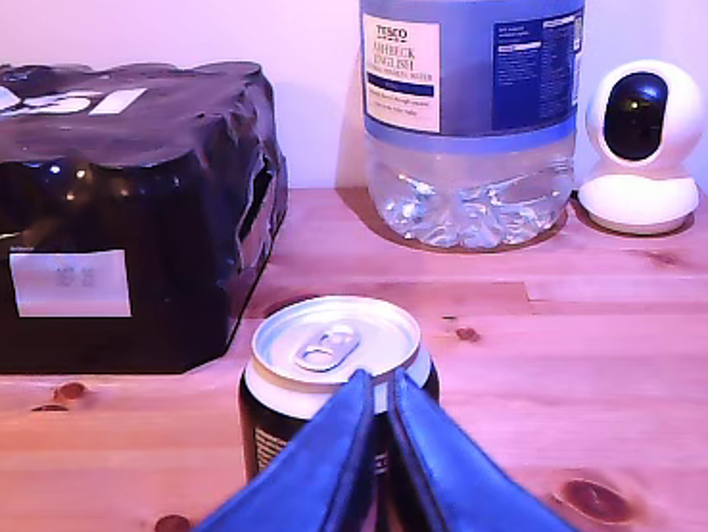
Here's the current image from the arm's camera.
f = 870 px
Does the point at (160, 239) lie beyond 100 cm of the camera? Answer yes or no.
No
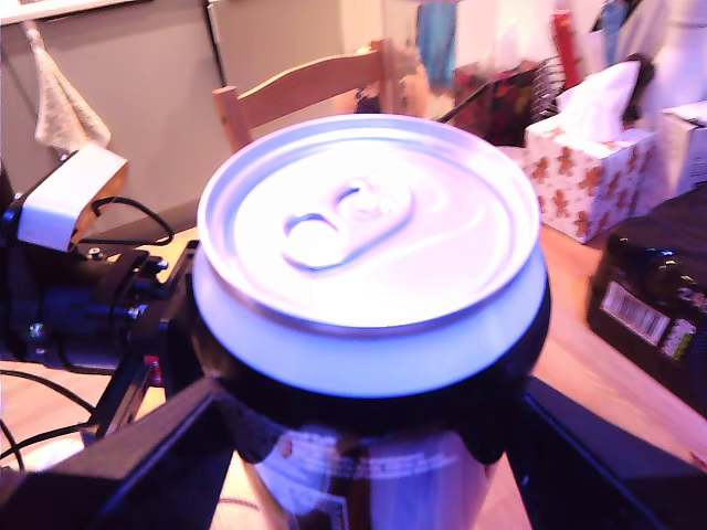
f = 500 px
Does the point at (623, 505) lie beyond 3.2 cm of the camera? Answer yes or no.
Yes
